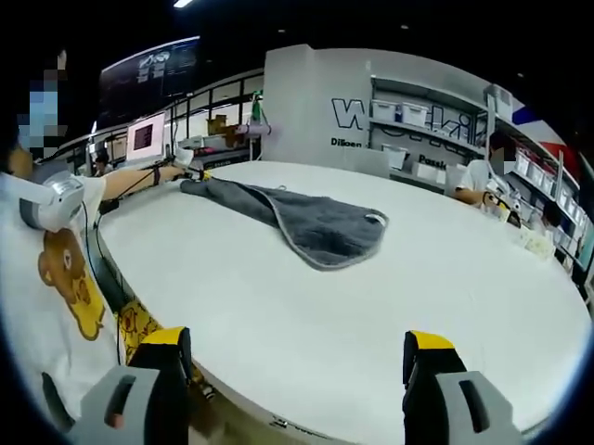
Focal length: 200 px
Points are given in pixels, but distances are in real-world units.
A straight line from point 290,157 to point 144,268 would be 2898 mm long.
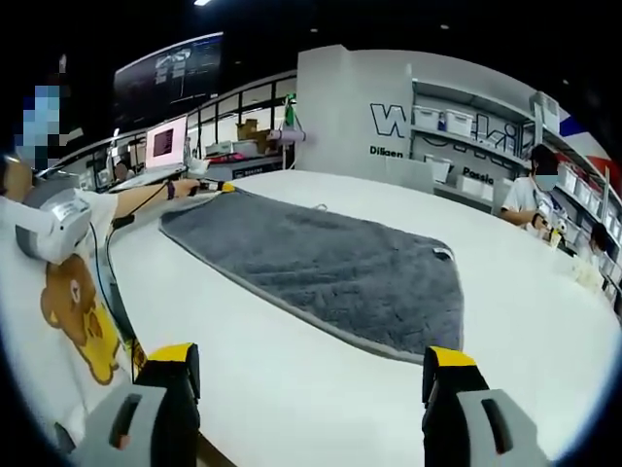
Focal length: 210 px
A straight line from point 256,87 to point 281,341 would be 4977 mm long.
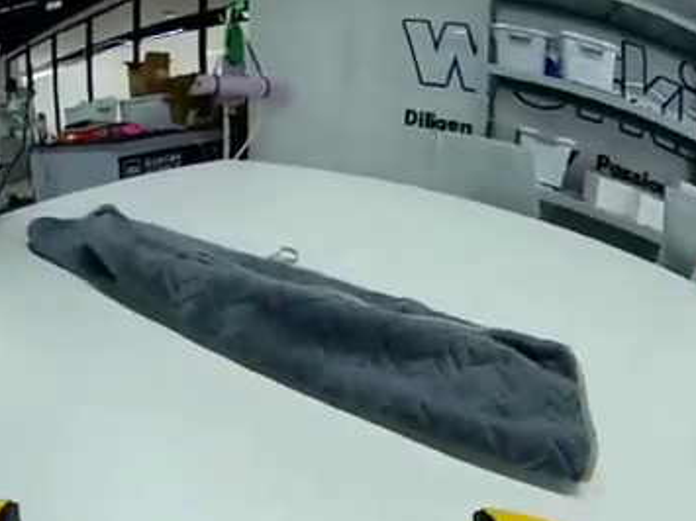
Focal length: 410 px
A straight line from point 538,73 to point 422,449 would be 2100 mm long.
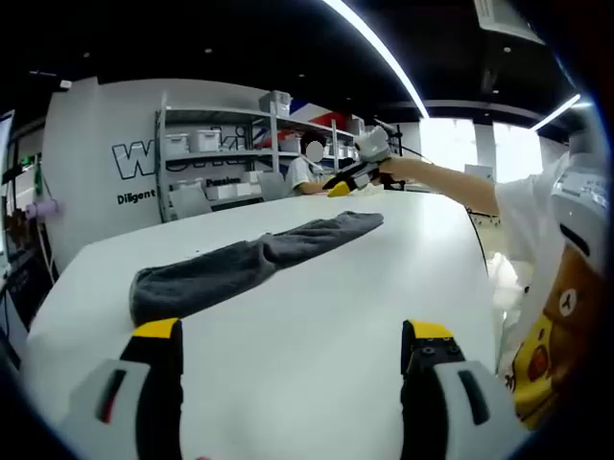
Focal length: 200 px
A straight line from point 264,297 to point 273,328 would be 70 mm long.
